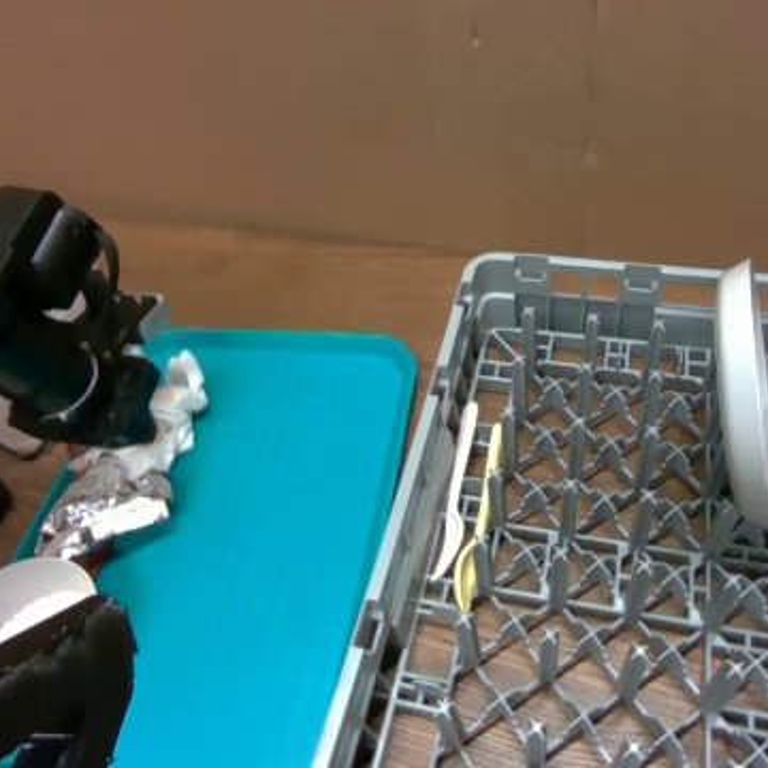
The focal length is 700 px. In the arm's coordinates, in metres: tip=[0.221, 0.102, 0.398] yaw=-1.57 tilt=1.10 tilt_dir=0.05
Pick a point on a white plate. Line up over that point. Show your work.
White plate: at (743, 365)
Going straight down, the gripper lands: below the picture
Offset right in the picture ≈ 0.143 m
Offset up in the picture ≈ 0.220 m
Picture right, in the arm's axes = (cos(yaw), sin(yaw)) = (cos(-1.57), sin(-1.57)) = (0.001, -1.000)
Picture up, in the arm's axes = (-sin(yaw), cos(yaw)) = (1.000, 0.001)
Move = offset right × picture right + offset up × picture up = 0.143 × (0.001, -1.000) + 0.220 × (1.000, 0.001) = (0.220, -0.143) m
Goal = tip + move = (0.221, 0.102) + (0.220, -0.143) = (0.441, -0.041) m
Distance to move = √(0.220² + (-0.143)²) = 0.262 m
Lined up to begin with (within 0.02 m)? 0.262 ≥ 0.02, so no
